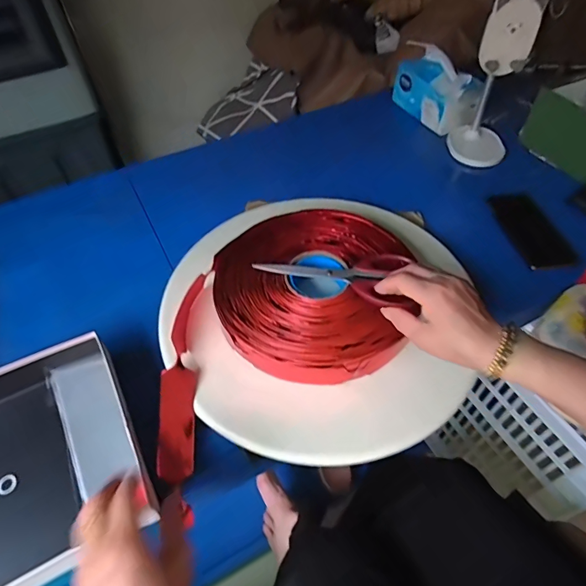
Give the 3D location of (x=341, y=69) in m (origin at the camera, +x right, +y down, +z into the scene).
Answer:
(0.139, -0.643, 1.208)

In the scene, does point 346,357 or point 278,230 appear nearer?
point 346,357

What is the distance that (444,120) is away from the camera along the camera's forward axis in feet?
2.672

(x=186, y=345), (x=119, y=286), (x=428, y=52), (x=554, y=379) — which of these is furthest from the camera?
(x=428, y=52)

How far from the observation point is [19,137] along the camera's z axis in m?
1.135

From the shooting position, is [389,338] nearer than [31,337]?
Yes

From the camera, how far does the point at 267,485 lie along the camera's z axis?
0.811 metres

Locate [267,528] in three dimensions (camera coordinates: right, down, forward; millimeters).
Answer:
(-51, 474, 844)

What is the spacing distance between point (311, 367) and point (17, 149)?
1149mm

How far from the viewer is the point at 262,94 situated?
4.345 ft

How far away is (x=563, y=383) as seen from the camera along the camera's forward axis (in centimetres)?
34.5

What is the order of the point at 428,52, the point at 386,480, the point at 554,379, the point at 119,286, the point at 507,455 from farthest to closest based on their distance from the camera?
the point at 428,52, the point at 507,455, the point at 119,286, the point at 386,480, the point at 554,379

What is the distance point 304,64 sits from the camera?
119.8 cm

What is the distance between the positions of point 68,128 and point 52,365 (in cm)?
95.9

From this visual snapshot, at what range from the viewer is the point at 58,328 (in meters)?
0.574

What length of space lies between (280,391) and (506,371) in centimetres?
25.0

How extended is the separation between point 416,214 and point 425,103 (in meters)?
0.308

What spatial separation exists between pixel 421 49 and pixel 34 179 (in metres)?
1.082

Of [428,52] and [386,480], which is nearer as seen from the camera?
[386,480]

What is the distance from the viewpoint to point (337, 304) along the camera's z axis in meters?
0.497

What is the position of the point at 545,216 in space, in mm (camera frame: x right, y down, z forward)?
(411, -123, 682)

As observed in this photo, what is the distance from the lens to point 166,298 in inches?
22.05

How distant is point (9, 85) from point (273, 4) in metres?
0.852
